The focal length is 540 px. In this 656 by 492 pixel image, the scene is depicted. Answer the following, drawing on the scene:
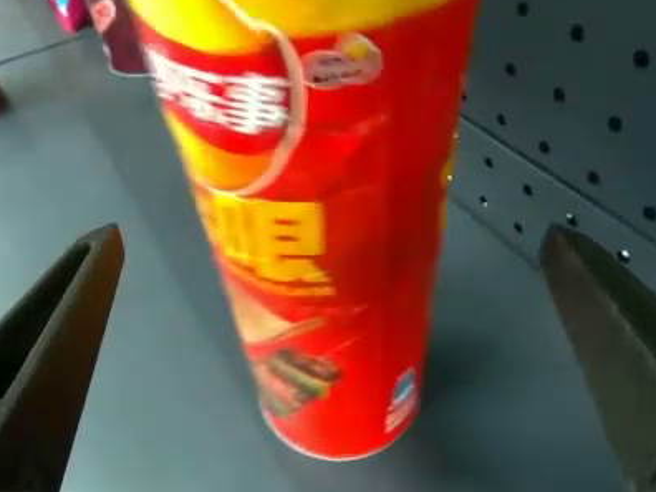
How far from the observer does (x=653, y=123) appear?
0.200 m

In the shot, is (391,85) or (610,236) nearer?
(391,85)

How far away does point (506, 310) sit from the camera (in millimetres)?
261

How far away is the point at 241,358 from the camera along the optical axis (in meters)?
0.246

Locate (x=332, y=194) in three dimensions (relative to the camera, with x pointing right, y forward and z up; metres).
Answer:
(0.001, 0.114, 0.010)

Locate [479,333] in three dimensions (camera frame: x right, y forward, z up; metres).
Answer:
(0.069, 0.253, -0.040)

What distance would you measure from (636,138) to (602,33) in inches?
1.55

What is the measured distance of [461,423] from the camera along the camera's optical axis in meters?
0.223

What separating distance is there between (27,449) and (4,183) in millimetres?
311

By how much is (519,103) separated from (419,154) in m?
0.153

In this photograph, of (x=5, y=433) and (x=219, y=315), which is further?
(x=219, y=315)

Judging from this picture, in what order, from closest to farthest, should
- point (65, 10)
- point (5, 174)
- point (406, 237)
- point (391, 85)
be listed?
point (391, 85) → point (406, 237) → point (5, 174) → point (65, 10)

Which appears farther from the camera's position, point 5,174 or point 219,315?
point 5,174

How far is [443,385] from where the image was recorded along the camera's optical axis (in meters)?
0.236

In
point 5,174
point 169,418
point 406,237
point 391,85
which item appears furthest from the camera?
point 5,174

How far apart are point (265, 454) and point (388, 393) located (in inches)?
2.54

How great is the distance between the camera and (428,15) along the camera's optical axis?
93 mm

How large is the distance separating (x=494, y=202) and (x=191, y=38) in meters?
0.221

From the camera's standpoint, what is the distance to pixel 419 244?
0.456 ft

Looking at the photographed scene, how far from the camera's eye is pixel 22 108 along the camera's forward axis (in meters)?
0.394

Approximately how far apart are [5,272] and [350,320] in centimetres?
22.5

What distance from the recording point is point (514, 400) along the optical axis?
0.229 meters

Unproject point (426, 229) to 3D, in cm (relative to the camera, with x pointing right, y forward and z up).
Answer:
(2.4, 13.8, 0.4)
